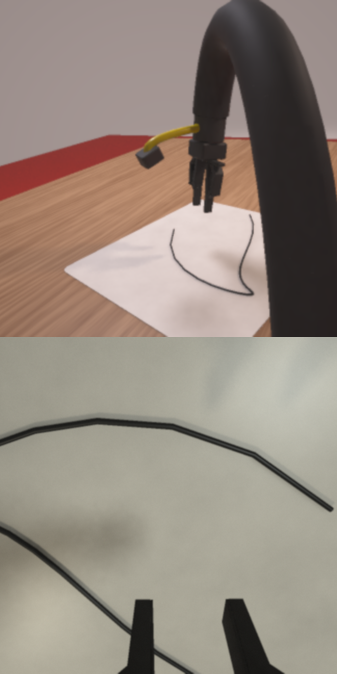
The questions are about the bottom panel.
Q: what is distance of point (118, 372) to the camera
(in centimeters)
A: Looks like 18.3 centimeters.
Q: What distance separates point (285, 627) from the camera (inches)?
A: It's roughly 10.7 inches from the lens.
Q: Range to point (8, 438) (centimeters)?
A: Somewhere near 18.6 centimeters.
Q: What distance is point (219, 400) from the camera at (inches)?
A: Looks like 7.7 inches.
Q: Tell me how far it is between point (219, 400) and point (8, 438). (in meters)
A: I'd say 0.126 meters.
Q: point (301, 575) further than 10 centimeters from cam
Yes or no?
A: Yes.
